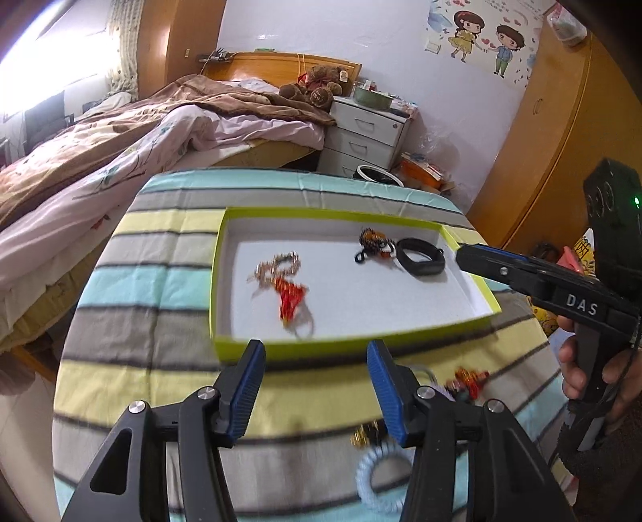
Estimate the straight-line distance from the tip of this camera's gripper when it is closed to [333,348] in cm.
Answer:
4.0

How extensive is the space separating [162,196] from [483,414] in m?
0.384

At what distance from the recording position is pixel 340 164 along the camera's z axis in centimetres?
126.1

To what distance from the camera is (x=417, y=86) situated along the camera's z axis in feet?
3.666

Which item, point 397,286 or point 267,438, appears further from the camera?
point 397,286

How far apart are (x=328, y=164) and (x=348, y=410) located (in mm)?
1357

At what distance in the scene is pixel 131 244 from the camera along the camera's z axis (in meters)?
0.208

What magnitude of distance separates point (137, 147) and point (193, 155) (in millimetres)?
213

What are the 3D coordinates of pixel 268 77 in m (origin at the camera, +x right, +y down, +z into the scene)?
(-0.378, -1.546, 1.369)

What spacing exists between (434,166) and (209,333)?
1670mm

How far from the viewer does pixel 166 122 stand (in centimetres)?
47.2

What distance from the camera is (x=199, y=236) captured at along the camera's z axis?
9.47 inches

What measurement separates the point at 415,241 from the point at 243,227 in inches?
8.08

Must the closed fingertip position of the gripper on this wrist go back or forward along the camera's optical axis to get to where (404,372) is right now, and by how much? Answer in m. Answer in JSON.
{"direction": "back", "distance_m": 0.041}

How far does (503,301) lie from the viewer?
27.7 cm

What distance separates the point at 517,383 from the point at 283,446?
256mm

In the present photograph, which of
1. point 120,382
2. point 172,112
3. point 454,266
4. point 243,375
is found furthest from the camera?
point 172,112

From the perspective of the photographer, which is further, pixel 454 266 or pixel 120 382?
pixel 454 266

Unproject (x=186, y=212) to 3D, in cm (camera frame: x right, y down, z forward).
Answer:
(-16.1, -8.4, 26.2)

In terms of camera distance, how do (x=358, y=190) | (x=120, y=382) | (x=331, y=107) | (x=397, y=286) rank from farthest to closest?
1. (x=331, y=107)
2. (x=358, y=190)
3. (x=397, y=286)
4. (x=120, y=382)

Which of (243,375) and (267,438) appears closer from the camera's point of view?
(243,375)

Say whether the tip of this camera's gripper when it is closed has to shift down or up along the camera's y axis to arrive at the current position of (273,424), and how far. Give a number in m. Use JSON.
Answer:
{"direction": "down", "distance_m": 0.059}

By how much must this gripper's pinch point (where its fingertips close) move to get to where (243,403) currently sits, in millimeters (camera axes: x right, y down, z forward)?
(-27, 10, -51)

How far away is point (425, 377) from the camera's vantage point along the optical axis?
184 millimetres

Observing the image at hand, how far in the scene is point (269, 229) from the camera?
258mm

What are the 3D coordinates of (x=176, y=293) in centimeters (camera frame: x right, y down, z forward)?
(-12.2, 1.1, 18.6)

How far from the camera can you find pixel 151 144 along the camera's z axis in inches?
17.15
